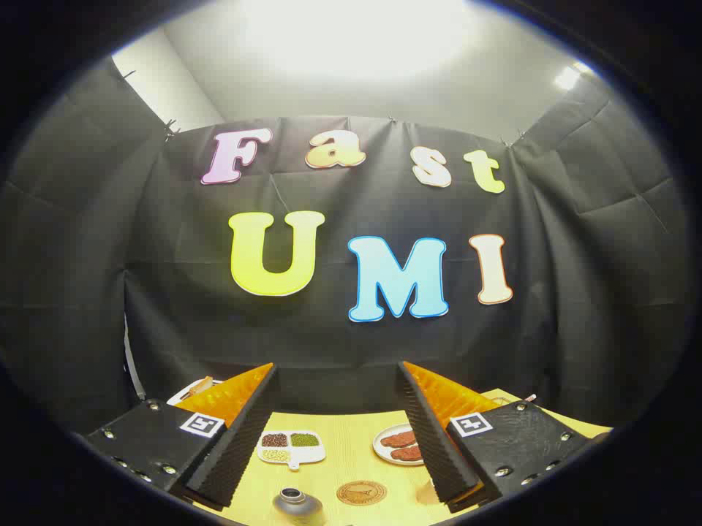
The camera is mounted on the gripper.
**Question:** I want to know how far the surface at 291,145 is from the camera. [cm]
**Answer:** 84.7

**Question:** Which of the white plate at 398,444 and the surface at 346,438 is at the greater distance from the camera?
**Answer:** surface at 346,438

**Question:** How far into the scene is the white divided dish at 291,446, counting from the camera? [cm]
**Answer:** 40.3

